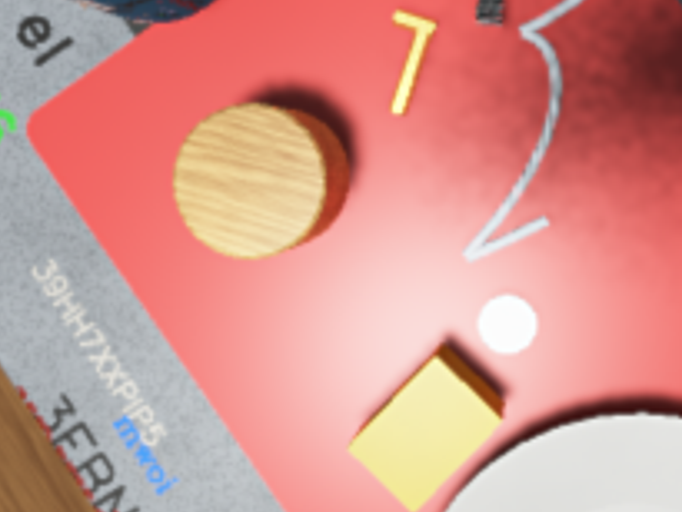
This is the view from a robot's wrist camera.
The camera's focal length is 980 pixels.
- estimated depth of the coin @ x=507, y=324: 15.9 inches
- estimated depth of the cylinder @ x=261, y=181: 14.6 inches
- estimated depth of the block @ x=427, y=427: 15.2 inches
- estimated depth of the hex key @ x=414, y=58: 15.5 inches
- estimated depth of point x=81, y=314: 17.4 inches
